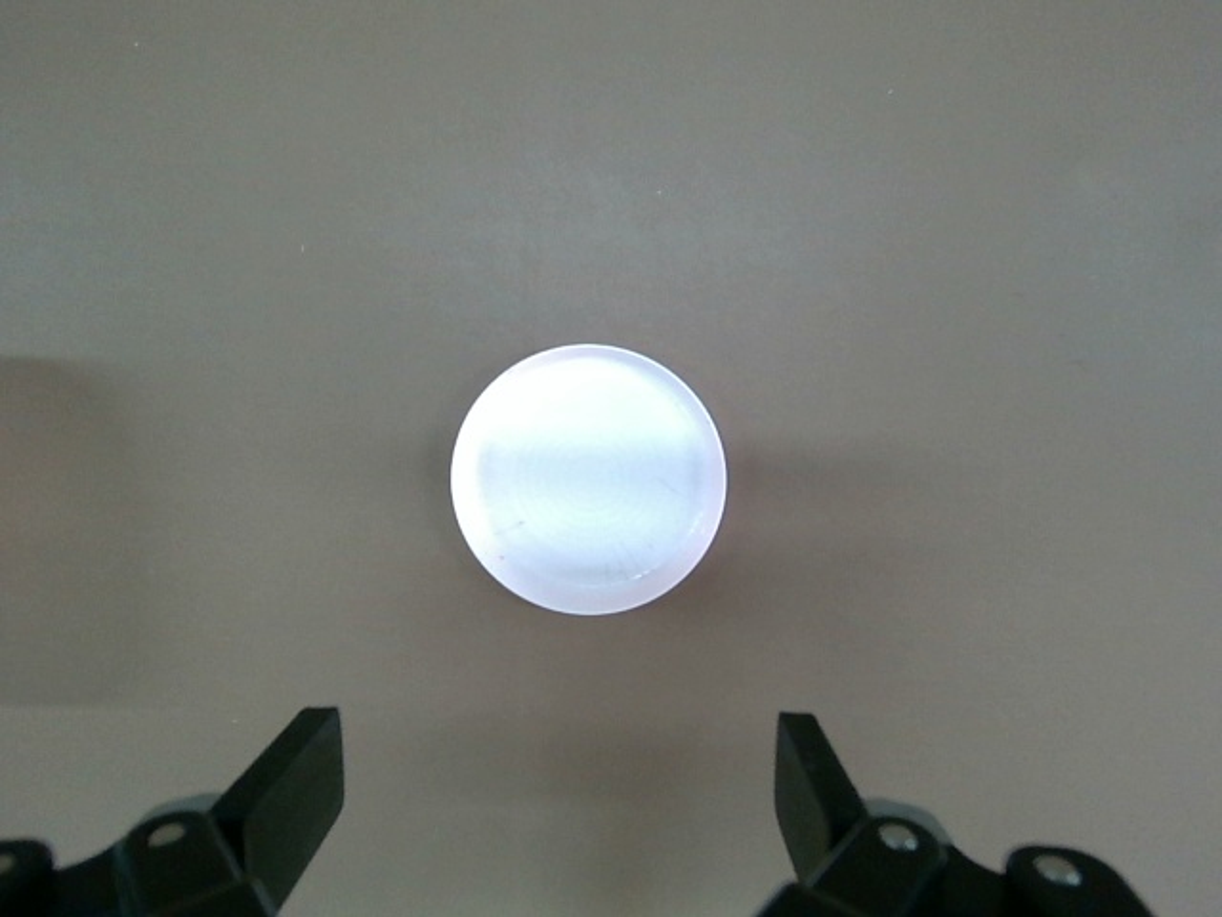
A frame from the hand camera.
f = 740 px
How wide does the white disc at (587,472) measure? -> About 18.5 cm
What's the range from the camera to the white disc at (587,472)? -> About 51.1 cm
